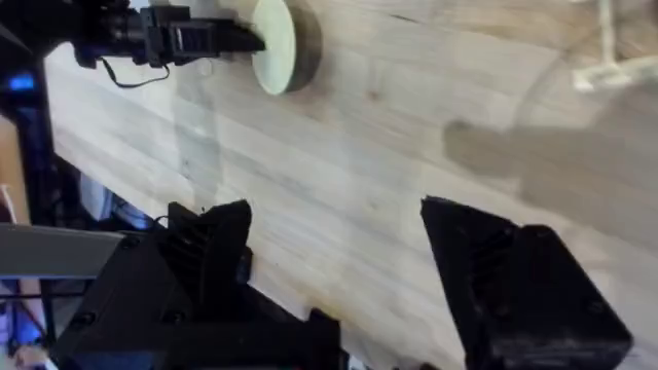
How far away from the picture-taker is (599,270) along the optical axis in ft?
1.130

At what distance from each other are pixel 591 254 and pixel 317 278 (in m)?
0.335

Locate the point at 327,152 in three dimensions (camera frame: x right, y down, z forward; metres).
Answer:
(-0.008, -0.034, 0.476)

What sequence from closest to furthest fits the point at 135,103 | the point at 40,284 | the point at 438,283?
the point at 438,283 → the point at 135,103 → the point at 40,284

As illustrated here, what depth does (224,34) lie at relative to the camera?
0.435 metres

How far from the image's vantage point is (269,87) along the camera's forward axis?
0.469 metres

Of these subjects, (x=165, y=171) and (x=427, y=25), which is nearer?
(x=427, y=25)

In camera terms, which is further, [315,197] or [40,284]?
[40,284]

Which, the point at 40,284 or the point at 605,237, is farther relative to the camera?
the point at 40,284

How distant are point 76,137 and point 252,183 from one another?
1.732 ft

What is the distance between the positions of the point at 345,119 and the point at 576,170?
9.44 inches

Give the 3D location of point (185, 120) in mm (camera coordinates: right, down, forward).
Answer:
(-240, -96, 611)

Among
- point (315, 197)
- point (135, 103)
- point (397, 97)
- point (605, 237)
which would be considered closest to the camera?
point (605, 237)

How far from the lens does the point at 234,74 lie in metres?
0.526

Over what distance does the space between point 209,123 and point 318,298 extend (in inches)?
12.33

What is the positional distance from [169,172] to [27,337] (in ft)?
5.215

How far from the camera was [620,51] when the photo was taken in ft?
0.973

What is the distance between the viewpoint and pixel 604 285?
345 millimetres

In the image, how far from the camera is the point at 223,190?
60.5 centimetres

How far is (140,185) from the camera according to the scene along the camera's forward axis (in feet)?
2.421

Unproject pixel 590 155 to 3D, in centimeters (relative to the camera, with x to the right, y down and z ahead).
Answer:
(22.3, -2.1, 32.6)

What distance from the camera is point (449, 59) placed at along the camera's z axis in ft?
1.208

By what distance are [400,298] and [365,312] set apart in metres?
0.064
